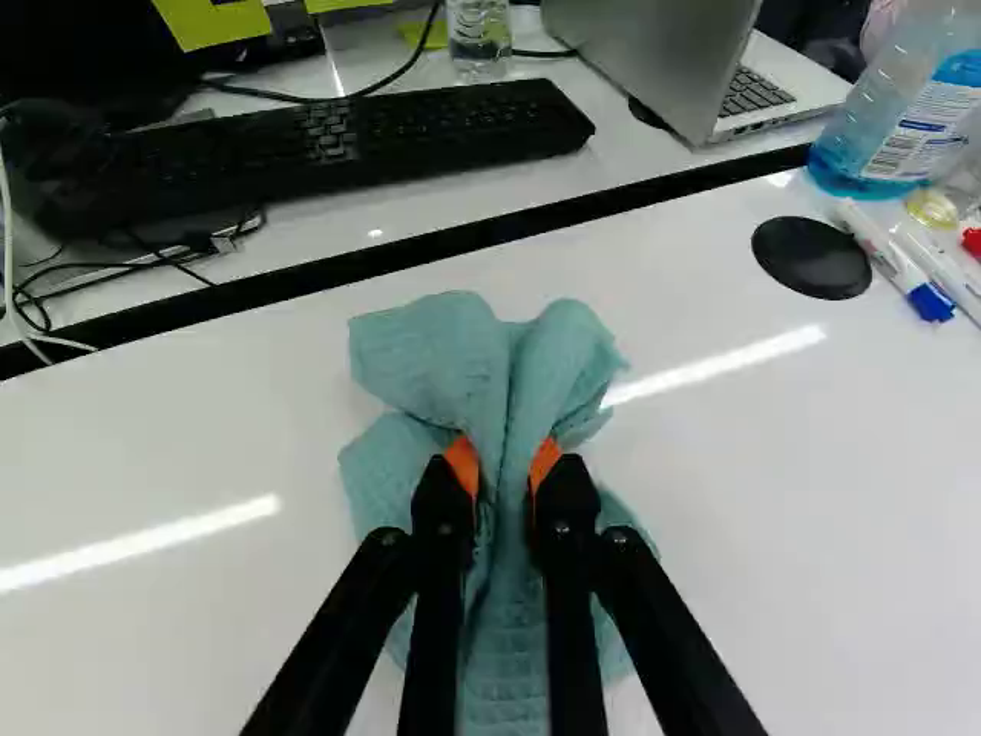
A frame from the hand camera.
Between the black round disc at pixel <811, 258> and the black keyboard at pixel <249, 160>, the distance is 0.449 m.
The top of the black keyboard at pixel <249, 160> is 0.036 m above the work surface.
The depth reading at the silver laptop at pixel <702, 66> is 0.293 m.
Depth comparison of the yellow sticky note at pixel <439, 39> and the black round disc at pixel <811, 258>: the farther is the yellow sticky note.
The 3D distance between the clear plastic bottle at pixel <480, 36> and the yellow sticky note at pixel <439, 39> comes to 0.131 m.
